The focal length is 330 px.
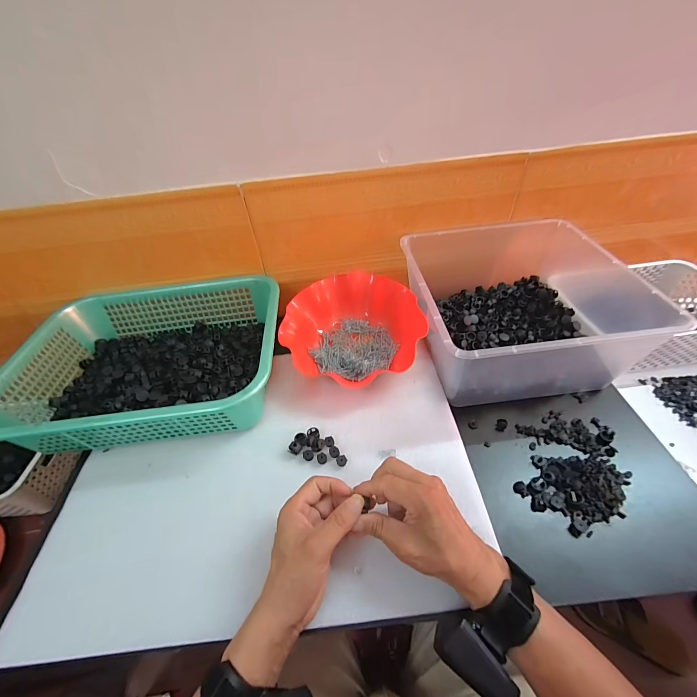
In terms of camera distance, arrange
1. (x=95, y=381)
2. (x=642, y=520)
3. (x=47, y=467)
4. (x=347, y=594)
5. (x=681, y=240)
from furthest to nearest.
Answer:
(x=681, y=240)
(x=47, y=467)
(x=95, y=381)
(x=642, y=520)
(x=347, y=594)

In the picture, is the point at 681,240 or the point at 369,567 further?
the point at 681,240

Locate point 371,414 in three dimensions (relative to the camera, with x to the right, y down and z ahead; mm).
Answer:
(34, 97, 482)

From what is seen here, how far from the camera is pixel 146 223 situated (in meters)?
0.540

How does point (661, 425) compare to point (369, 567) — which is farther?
point (661, 425)

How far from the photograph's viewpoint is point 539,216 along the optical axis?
61.1 centimetres

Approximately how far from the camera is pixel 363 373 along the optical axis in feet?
1.672

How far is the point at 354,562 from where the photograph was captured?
34.7cm

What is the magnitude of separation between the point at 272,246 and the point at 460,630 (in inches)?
22.24

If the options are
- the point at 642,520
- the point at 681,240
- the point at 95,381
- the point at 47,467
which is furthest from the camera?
the point at 681,240

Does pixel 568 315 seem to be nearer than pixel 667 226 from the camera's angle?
Yes

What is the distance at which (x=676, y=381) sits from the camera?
0.626m

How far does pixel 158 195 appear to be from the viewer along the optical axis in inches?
19.96

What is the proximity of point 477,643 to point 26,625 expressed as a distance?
0.451m

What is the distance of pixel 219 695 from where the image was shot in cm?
26.2

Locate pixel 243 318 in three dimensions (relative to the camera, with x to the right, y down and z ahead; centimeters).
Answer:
(-20.4, -5.9, 63.9)

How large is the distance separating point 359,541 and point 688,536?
353 millimetres

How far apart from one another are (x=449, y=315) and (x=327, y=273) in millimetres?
240

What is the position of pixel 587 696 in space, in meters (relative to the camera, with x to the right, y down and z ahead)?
(0.185, 0.268, 0.254)

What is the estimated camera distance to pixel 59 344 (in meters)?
0.548

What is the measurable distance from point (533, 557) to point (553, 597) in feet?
0.116

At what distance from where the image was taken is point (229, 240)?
0.565 metres

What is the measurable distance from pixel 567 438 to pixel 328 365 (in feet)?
1.144
